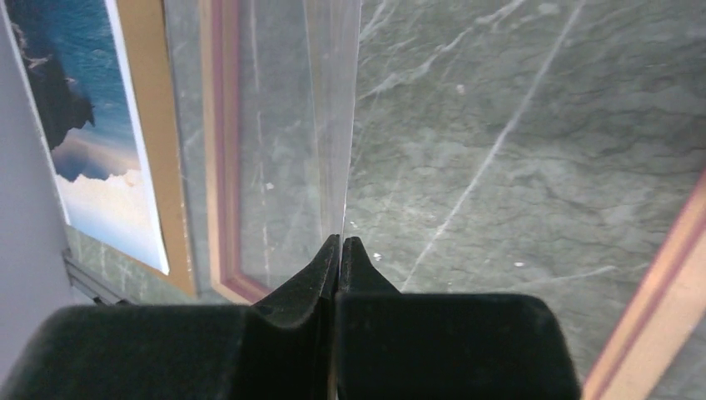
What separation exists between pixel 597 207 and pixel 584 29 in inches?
3.42

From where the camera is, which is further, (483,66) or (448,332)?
(483,66)

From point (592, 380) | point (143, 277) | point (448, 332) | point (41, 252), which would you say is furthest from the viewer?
point (41, 252)

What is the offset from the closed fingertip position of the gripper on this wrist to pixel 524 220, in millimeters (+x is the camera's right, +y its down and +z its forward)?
(100, -6, 56)

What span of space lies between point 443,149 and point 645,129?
97 mm

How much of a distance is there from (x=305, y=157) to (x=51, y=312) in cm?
70.0

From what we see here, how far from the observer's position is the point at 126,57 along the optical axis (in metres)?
0.362

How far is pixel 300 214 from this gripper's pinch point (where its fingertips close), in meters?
0.157

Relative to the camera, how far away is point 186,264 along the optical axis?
0.419 meters

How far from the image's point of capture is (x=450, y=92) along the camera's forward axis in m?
0.206

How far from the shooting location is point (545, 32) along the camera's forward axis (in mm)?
174

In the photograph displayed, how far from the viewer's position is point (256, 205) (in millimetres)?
327

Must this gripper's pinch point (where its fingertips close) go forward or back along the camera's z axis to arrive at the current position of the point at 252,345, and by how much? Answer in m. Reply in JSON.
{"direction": "back", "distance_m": 0.113}

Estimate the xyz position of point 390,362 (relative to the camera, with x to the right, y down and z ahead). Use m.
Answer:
(0.003, 0.014, 0.030)

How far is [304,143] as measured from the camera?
0.904 feet

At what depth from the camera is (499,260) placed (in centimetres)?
21.9

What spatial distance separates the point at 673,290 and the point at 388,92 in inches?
7.13

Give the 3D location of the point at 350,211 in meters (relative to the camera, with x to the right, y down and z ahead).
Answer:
(-0.007, 0.010, 0.271)

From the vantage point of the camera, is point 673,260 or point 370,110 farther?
point 370,110

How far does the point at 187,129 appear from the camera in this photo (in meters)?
0.350

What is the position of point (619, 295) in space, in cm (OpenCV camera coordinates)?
(13.8, 5.1, 18.9)

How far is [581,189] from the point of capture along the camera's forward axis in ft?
0.608

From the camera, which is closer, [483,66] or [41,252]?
[483,66]

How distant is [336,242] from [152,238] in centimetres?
40.2

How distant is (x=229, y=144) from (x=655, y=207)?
301 millimetres

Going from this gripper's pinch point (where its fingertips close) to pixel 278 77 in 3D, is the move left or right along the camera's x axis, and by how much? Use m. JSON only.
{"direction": "left", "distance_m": 0.055}

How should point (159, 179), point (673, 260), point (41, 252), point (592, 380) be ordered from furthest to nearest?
point (41, 252), point (159, 179), point (592, 380), point (673, 260)
